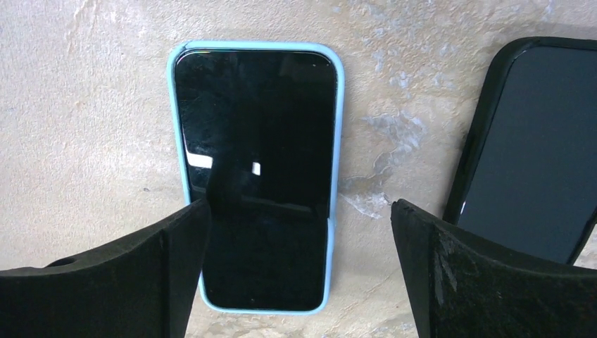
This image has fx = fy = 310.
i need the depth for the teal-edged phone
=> Close to 5.1 in.
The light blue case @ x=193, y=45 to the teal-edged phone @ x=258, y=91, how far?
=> They're about 1.2 in apart.
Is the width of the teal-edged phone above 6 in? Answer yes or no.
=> no
